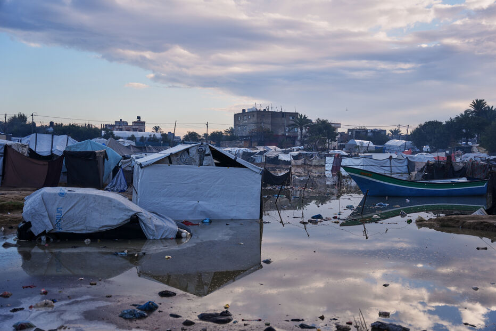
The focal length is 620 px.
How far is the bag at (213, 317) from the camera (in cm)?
664.0
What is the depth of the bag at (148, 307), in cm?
862.1
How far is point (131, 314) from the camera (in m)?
6.680
